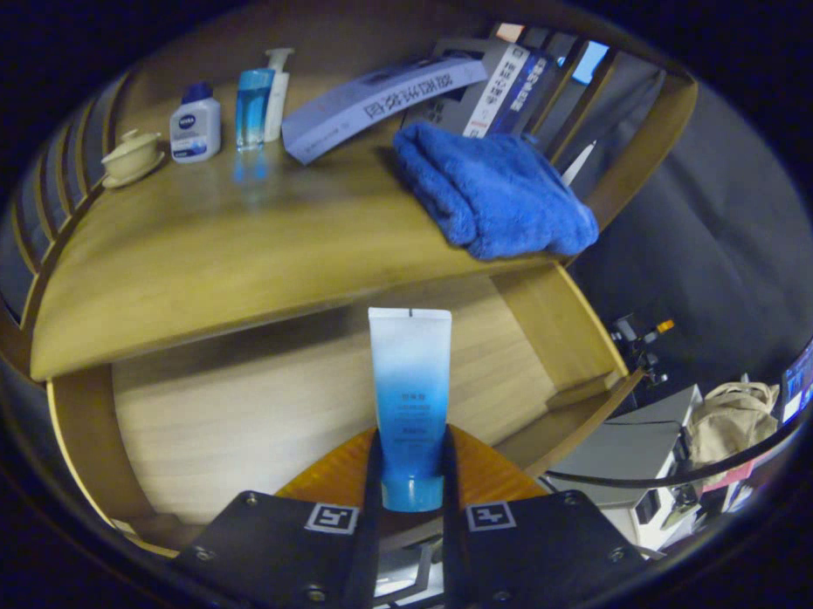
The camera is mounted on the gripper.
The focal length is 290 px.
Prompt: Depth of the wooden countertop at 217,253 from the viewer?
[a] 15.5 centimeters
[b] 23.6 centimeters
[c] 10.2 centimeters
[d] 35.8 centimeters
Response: a

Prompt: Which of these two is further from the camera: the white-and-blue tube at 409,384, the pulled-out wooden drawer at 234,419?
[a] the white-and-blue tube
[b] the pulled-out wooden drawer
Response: b

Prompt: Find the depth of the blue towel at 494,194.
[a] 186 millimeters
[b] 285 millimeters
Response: a

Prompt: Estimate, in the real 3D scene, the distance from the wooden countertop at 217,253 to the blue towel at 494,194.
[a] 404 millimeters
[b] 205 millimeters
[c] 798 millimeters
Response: b

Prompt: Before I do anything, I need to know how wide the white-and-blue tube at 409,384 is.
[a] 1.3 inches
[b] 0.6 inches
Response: a

